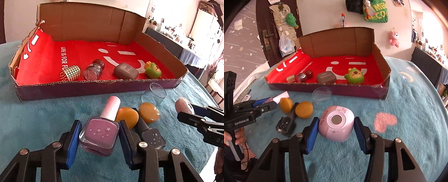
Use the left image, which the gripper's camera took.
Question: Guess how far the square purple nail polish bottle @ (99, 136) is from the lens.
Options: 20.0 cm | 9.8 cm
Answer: 9.8 cm

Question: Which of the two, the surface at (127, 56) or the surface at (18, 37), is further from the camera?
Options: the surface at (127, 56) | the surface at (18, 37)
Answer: the surface at (18, 37)

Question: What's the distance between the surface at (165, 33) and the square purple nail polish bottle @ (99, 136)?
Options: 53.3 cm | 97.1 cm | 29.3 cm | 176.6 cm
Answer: 176.6 cm

